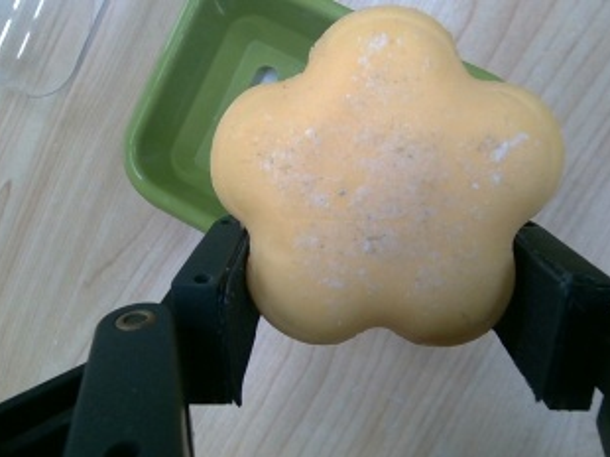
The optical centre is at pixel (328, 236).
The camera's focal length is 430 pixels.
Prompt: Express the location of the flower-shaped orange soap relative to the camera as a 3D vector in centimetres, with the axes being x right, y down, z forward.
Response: (0.9, -1.1, 6.1)

